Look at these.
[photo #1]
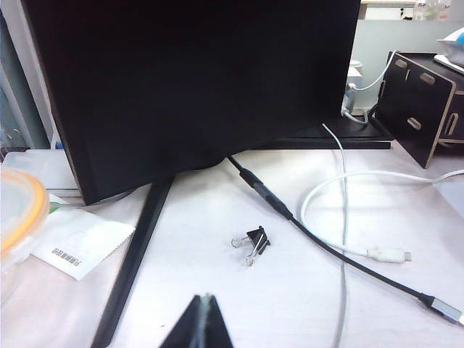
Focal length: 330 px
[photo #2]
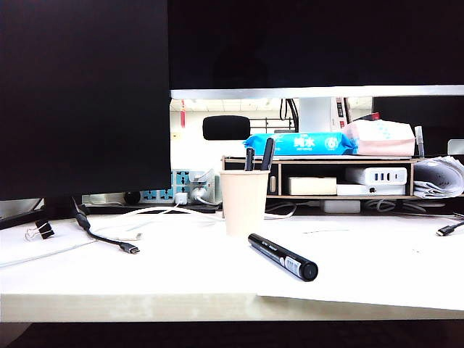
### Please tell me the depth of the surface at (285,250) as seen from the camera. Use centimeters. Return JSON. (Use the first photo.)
{"value_cm": 32.2}

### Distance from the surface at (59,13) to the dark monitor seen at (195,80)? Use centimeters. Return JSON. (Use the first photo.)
{"value_cm": 12.3}

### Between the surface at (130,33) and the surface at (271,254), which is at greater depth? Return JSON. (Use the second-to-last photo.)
{"value": "surface at (271,254)"}

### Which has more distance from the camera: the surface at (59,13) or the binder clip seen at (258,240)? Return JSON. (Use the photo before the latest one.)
{"value": "binder clip seen at (258,240)"}

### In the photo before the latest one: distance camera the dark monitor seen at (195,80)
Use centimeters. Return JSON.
{"value_cm": 31.5}

